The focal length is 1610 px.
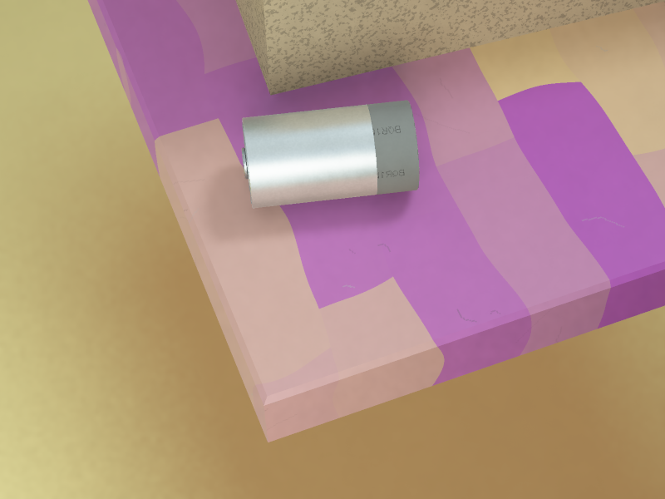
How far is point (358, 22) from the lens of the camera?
1.995ft

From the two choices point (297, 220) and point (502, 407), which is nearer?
point (297, 220)

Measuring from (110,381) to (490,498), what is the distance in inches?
13.95

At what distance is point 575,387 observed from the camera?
56.38 inches

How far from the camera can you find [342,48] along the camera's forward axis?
24.30 inches

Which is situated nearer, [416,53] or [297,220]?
[297,220]

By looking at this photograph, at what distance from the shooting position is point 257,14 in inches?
23.91

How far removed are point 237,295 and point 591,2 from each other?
0.622 ft

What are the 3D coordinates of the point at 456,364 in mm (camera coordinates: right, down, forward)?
(44, 41, 576)

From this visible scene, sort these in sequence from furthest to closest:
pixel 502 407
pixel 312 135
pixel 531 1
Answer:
1. pixel 502 407
2. pixel 531 1
3. pixel 312 135

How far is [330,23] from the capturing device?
23.79 inches

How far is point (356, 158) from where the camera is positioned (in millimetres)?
572

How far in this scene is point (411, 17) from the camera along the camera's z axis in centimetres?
61.5

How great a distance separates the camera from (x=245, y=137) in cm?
57.2

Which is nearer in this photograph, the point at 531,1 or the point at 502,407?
the point at 531,1

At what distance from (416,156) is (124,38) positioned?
0.470 feet

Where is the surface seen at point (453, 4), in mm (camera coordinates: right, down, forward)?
(46, -93, 616)

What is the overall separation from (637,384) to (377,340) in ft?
2.995

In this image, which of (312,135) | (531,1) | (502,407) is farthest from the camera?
(502,407)

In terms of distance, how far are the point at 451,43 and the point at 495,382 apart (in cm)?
83.3

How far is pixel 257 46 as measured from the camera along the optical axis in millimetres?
629

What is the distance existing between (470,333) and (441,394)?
2.869 ft

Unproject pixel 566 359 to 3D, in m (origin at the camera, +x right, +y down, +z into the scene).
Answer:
(0.210, 0.099, 1.449)
